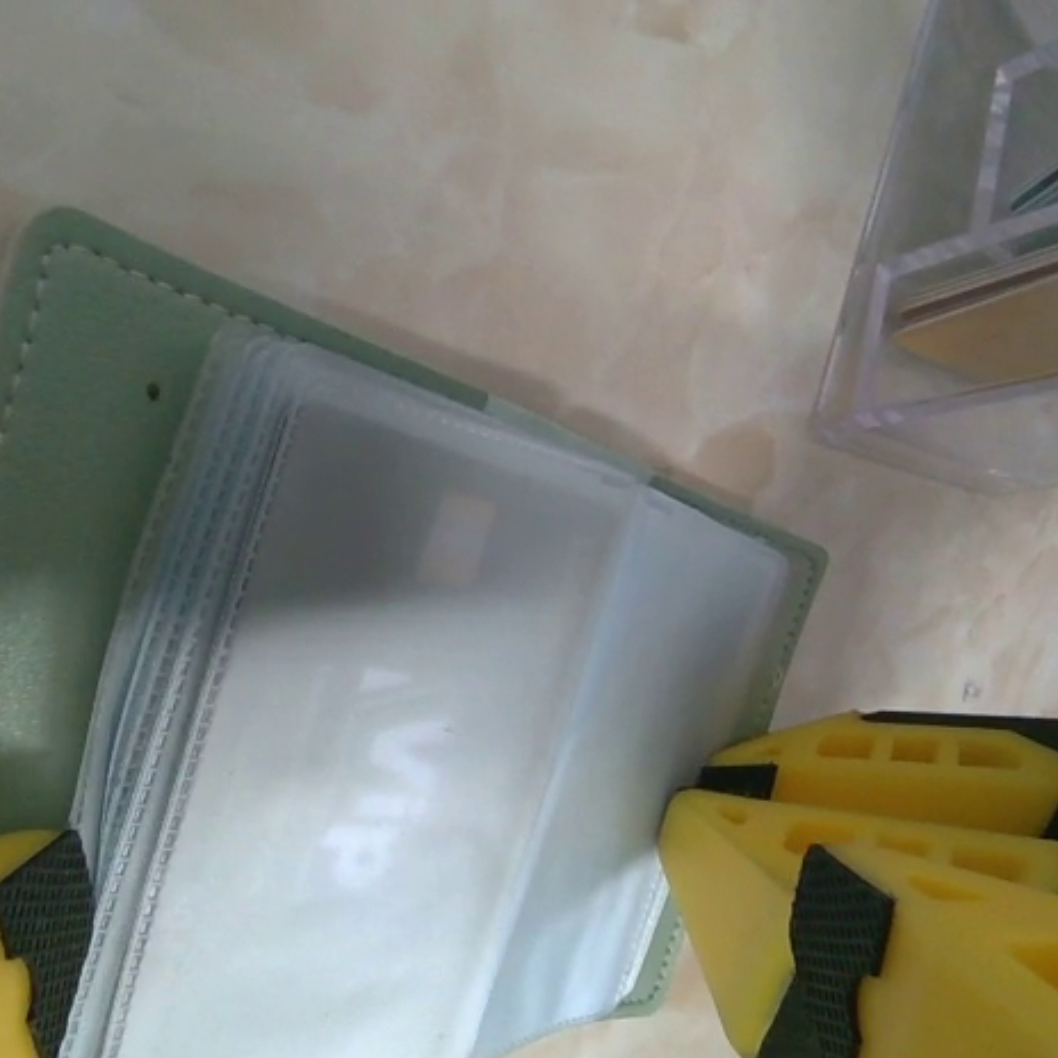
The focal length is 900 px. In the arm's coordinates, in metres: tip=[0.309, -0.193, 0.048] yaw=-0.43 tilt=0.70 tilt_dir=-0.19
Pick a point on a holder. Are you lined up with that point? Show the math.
Holder: at (19, 548)
Where the gripper would land if lowered vertically: (305, 772)
Gap right in the picture ≈ -0.029 m
Gap up in the picture ≈ 0.034 m
Picture right, in the arm's axes = (cos(yaw), sin(yaw)) = (cos(-0.43), sin(-0.43)) = (0.909, -0.417)
Picture up, in the arm's axes = (-sin(yaw), cos(yaw)) = (0.417, 0.909)
Move = gap right * picture right + gap up * picture up = -0.029 * (0.909, -0.417) + 0.034 * (0.417, 0.909) = (-0.012, 0.043) m
Target = tip + move = (0.309, -0.193) + (-0.012, 0.043) = (0.297, -0.150) m
Length of the move = sqrt((-0.012)^2 + 0.043^2) = 0.045 m
Lined up (within 0.02 m)? 0.045 >= 0.02, so no
